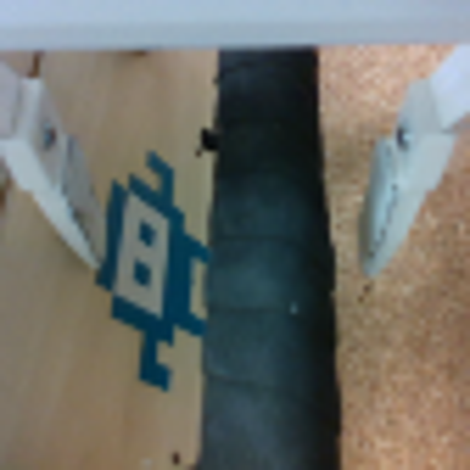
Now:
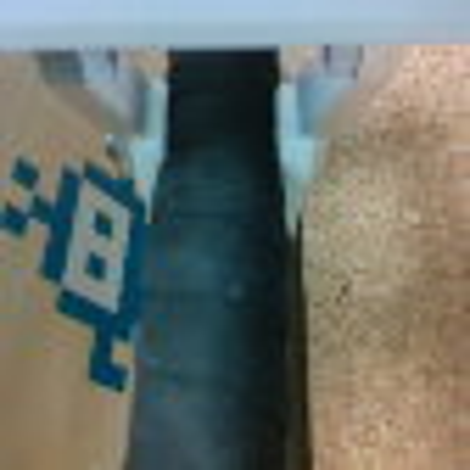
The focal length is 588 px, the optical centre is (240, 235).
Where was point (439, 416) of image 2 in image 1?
[461, 410]
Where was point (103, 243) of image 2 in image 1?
[148, 252]
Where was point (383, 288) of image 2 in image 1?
[405, 288]
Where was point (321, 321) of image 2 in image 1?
[345, 320]
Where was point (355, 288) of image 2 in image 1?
[377, 288]
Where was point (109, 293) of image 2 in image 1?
[154, 299]
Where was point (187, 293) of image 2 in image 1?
[250, 310]
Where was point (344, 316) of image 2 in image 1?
[367, 315]
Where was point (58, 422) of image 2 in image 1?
[116, 420]
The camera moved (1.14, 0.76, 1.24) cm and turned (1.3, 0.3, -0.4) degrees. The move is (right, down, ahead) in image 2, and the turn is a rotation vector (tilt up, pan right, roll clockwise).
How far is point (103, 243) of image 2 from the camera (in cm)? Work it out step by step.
In image 1: (148, 252)
Lens distortion: small
Without the rotation = (148, 252) rotated by (-1.3, -0.3, 0.4) degrees = (145, 265)
Shift in x = 145 - 103 = 42 px
Pixels from centre = 145 - 240 = -95 px
Depth = (focal length * move right - pixels from centre * move ahead) / shift = (588 * 1.14 - (-95) * 1.24) / 42 = (670.32 - (-117.8)) / 42 = 788.12 / 42 = 18.8 cm
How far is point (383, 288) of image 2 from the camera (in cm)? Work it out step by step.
In image 1: (405, 288)
Lens distortion: small
Without the rotation = (405, 288) rotated by (-1.3, -0.3, 0.4) degrees = (402, 303)
Shift in x = 402 - 383 = 19 px
Pixels from centre = 402 - 240 = 162 px
Depth = (focal length * move right - pixels from centre * move ahead) / shift = (588 * 1.14 - 162 * 1.24) / 19 = (670.32 - 200.88) / 19 = 469.44 / 19 = 24.7 cm
